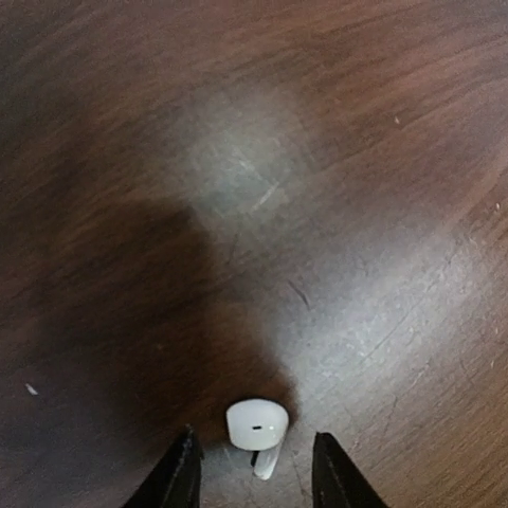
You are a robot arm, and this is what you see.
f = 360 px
Robot, how far are your fingertips from the earbud, in cm? No need to be exact. Don't use digits.
One centimetre.

